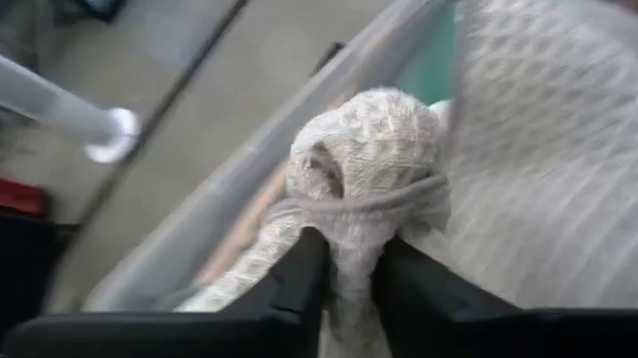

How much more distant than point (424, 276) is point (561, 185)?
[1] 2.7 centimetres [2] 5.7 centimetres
2
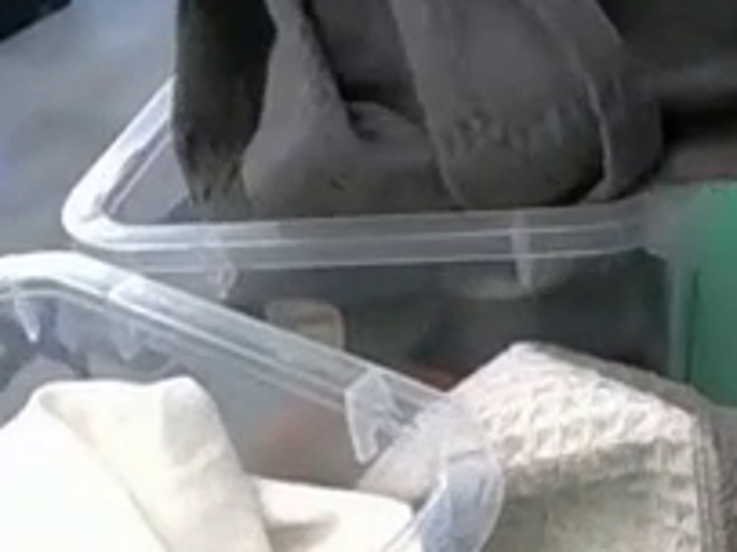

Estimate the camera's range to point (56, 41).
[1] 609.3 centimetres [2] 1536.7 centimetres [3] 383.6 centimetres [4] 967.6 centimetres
3
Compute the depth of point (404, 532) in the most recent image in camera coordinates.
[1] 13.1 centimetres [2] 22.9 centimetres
2
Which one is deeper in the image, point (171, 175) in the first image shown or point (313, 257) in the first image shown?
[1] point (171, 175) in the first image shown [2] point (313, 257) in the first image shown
1
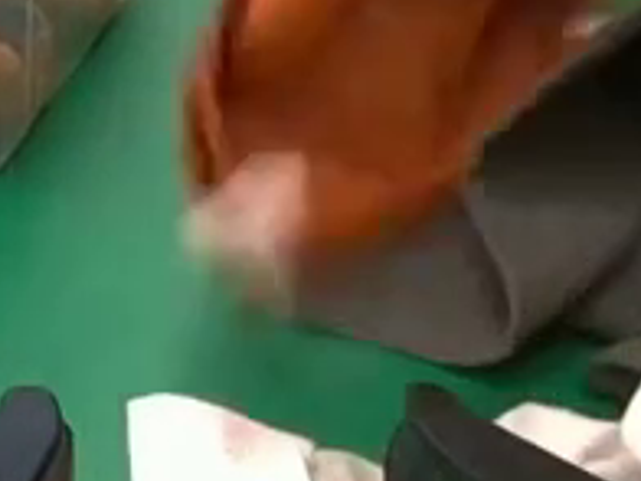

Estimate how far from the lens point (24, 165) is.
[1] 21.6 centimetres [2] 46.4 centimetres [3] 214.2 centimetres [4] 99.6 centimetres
2
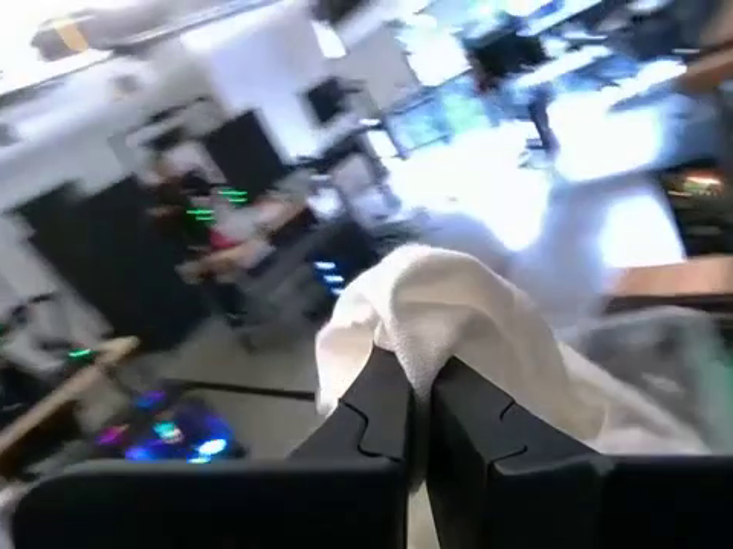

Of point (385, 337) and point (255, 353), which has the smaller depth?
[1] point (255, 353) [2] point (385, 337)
2
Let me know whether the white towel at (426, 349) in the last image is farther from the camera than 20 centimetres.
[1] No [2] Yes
1
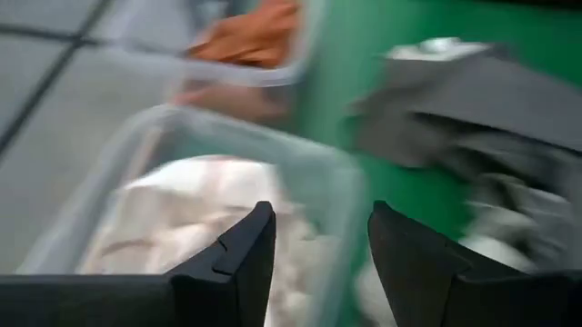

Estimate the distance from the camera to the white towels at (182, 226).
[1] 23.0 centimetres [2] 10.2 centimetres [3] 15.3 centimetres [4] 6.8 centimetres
1
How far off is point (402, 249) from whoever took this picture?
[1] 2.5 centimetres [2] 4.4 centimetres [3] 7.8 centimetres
3
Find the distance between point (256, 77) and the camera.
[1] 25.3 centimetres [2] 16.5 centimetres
1
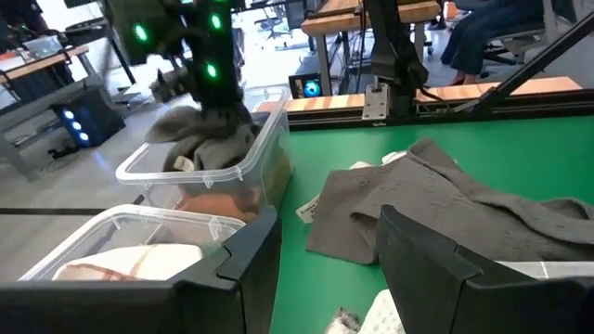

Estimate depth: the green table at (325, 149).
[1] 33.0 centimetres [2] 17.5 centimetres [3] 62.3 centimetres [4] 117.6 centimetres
3
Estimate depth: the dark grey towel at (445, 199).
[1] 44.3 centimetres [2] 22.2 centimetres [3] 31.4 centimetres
3
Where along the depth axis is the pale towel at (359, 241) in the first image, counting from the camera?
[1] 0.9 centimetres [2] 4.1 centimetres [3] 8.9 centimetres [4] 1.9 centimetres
3
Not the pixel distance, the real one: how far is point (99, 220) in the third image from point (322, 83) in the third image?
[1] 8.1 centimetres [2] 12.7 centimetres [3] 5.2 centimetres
2
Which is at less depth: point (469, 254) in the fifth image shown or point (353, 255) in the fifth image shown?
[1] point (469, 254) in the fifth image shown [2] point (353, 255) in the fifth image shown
1
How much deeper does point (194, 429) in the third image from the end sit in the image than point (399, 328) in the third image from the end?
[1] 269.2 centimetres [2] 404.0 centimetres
1
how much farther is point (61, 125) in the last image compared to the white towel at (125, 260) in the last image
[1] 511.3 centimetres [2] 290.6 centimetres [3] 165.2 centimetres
2
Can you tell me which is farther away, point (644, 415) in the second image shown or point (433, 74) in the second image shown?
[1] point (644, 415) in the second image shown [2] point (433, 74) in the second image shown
2
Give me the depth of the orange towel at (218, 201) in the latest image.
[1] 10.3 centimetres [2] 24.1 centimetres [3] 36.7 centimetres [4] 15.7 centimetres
3
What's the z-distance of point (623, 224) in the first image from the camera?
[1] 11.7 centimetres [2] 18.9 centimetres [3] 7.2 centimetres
1
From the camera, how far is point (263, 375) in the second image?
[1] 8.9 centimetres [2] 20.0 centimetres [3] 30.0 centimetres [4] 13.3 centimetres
3
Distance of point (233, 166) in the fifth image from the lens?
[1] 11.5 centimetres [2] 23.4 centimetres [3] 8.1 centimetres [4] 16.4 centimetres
2
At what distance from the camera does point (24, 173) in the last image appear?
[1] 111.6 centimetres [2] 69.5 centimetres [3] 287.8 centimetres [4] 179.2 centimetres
3
